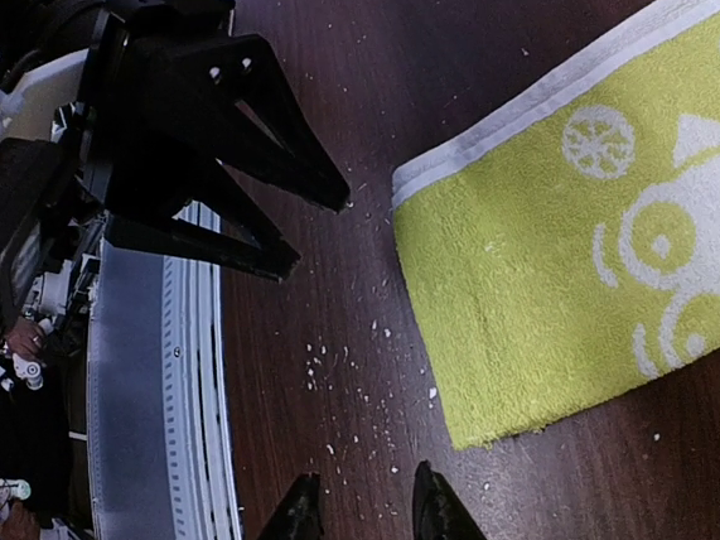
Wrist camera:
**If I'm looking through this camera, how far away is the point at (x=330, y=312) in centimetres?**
24.7

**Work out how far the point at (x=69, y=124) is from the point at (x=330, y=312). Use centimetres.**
17.0

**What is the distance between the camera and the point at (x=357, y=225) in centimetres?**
24.6

